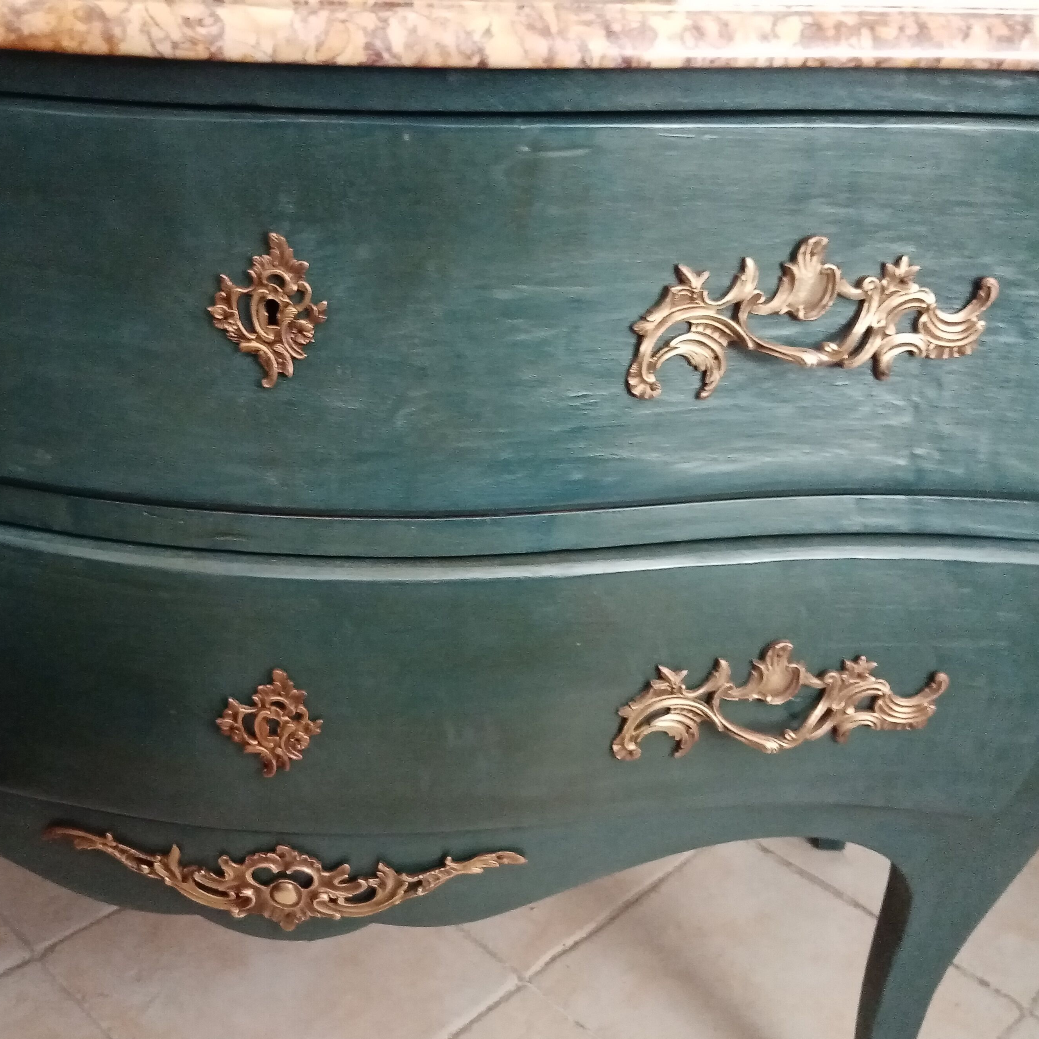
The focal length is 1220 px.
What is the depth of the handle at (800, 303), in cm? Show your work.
Opposite edges: (633, 330), (997, 293)
True span ≈ 18.9 cm
Apparent span = √((997 - 633)² + (330 - 293)²) = 366 px
Distance = focal length × true span / apparent span = 1220 × 18.9 / 366 = 63.0 cm
